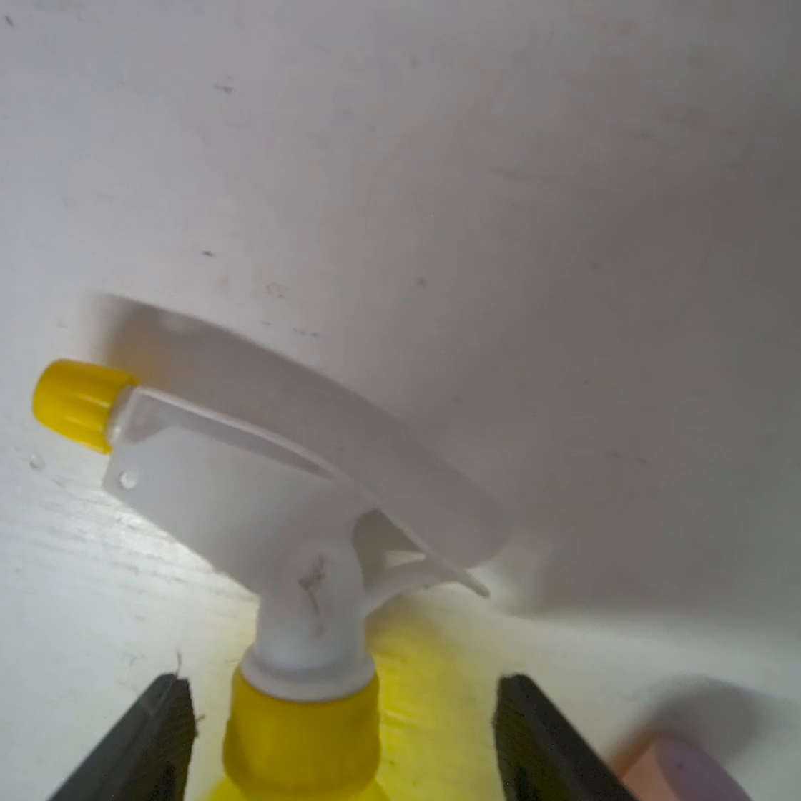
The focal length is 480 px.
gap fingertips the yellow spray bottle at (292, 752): 15 millimeters.
